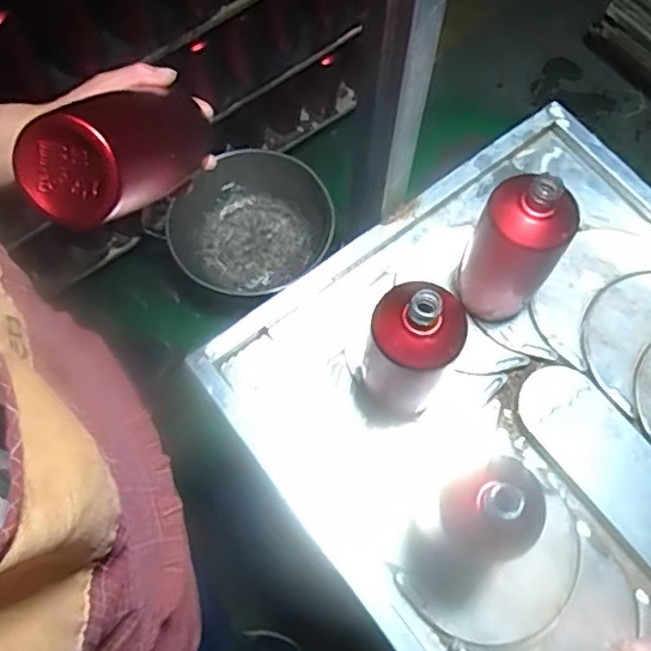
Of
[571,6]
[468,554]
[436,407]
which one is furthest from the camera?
[571,6]

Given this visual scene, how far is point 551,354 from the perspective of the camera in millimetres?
714

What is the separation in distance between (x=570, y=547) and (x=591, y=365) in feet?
0.616

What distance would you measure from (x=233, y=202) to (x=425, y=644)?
1.035 m

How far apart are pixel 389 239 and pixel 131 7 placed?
57.3 centimetres

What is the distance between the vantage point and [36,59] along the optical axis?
0.951 m

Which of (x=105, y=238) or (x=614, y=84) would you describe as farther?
(x=614, y=84)

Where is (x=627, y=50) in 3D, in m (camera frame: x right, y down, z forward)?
(0.701, -0.637, 1.559)

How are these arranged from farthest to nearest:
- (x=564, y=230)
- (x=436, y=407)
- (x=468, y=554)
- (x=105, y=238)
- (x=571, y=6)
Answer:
1. (x=571, y=6)
2. (x=105, y=238)
3. (x=436, y=407)
4. (x=468, y=554)
5. (x=564, y=230)

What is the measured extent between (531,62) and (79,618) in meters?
1.690

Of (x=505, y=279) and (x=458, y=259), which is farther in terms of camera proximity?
(x=458, y=259)

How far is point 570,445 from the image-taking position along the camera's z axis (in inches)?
26.75

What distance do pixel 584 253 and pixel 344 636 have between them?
0.890 metres

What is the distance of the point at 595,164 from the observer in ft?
2.622

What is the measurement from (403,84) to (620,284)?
35.2cm

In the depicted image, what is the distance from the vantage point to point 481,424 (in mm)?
705

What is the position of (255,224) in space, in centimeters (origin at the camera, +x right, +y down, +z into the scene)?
(-14.9, -21.5, 143.1)

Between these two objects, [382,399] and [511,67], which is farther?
[511,67]

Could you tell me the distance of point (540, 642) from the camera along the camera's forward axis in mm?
623

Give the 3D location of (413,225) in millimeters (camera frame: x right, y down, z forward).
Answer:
(101, -114, 769)

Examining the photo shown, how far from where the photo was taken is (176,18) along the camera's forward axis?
1.073 meters

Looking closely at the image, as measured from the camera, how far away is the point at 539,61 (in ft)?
5.417

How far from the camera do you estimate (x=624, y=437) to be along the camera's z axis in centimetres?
67.7
